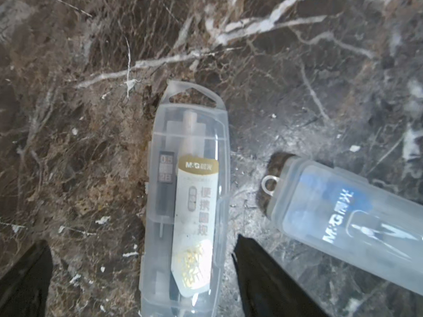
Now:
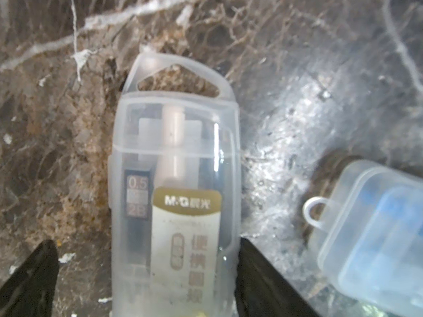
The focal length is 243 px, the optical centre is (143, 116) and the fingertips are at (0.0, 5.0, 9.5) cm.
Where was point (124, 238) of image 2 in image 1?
[156, 196]
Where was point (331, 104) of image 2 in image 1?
[276, 121]
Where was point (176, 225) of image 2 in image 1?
[191, 181]
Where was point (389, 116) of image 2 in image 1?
[309, 131]
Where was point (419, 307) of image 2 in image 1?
[328, 241]
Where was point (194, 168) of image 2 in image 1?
[202, 145]
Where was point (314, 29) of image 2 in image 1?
[266, 79]
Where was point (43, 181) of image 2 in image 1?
[95, 161]
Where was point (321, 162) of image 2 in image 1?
[272, 156]
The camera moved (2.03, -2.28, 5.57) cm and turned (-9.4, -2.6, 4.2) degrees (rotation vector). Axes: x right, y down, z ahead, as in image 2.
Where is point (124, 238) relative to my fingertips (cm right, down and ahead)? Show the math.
In image 1: (156, 196)
Lens distortion: small
Corrected for the turn = (156, 196) rotated by (9.4, 2.6, -4.2) degrees = (171, 152)
Shift in y = 152 - 238 = -86 px
Pixels from centre = 152 - 116 = 36 px
Depth = (focal length * move down - pixels from centre * move ahead) / shift = (243 * (-2.28) - 36 * 5.57) / (-86) = (-554.04 - 200.52) / (-86) = -754.56 / (-86) = 8.8 cm
Right of the camera ≈ -0.7 cm
Down from the camera ≈ 4.2 cm
Offset = (right, down, depth) - fingertips = (-0.7, 4.2, 8.8) - (0.0, 5.0, 9.5) = (-0.7, -0.8, -0.7) cm
Between the fingers? maybe
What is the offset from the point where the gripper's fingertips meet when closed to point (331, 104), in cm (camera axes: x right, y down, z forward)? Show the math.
In image 1: (276, 121)
Lens distortion: small
Corrected for the turn = (276, 121) rotated by (9.4, 2.6, -4.2) degrees = (291, 70)
Shift in x = 291 - 331 = -40 px
Pixels from centre = 291 - 143 = 148 px
Depth = (focal length * move right - pixels from centre * move ahead) / shift = (243 * 2.03 - 148 * 5.57) / (-40) = (493.29 - 824.36) / (-40) = -331.07 / (-40) = 8.3 cm
Right of the camera = (x - centre x) * depth / focal length = (331 - 143) * 8.3 / 243 = 6.4 cm
Down from the camera = (y - centre y) * depth / focal length = (104 - 116) * 8.3 / 243 = -0.4 cm
Offset = (right, down, depth) - fingertips = (6.4, -0.4, 8.3) - (0.0, 5.0, 9.5) = (6.4, -5.4, -1.2) cm
Between the fingers? no
